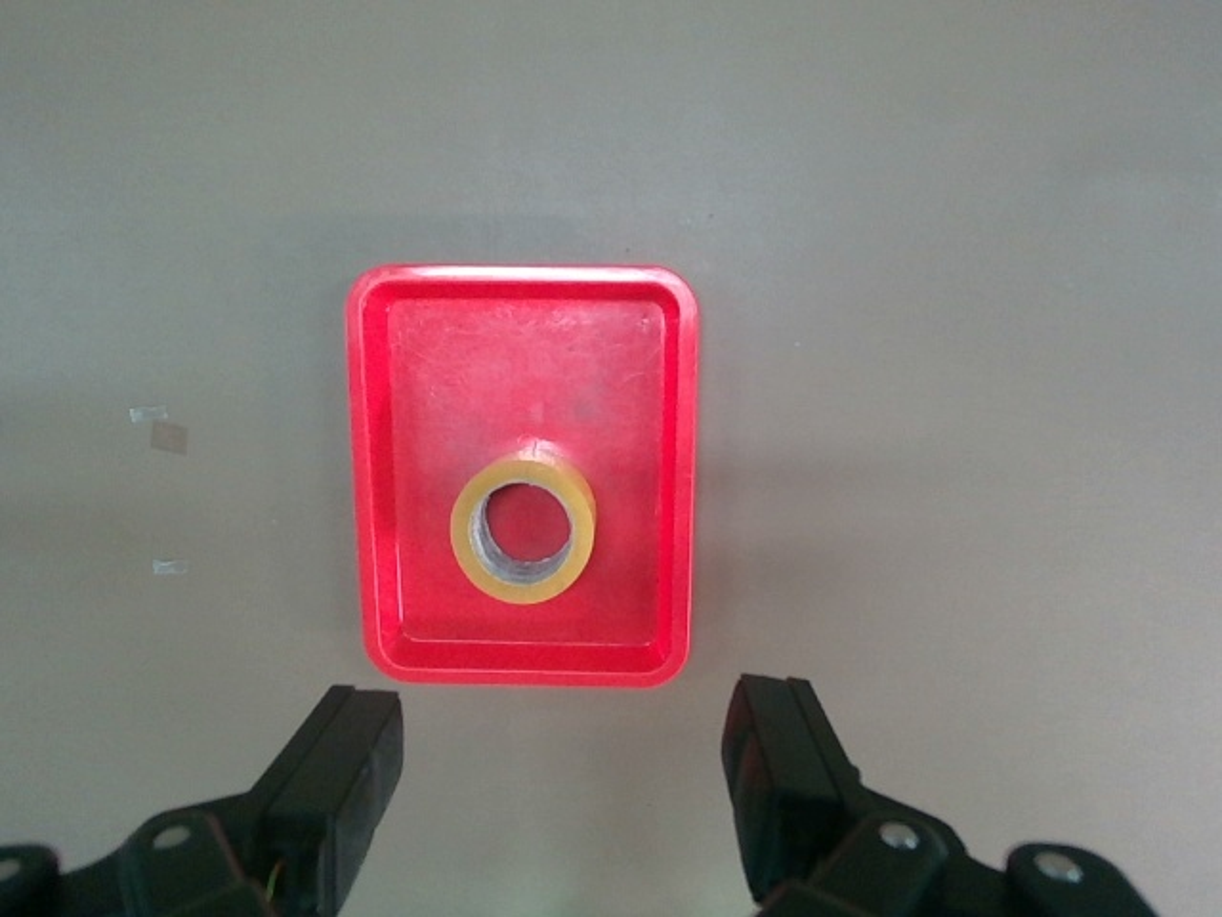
Question: On a crowded shelf, which would be harder to squeeze into a gap, the red tray at pixel (x=478, y=363) or the tape?
Answer: The red tray

Question: Suppose a gap were cut just big enough for the tape to drop through. Could the red tray at pixel (x=478, y=363) be dropped through it?
Answer: No

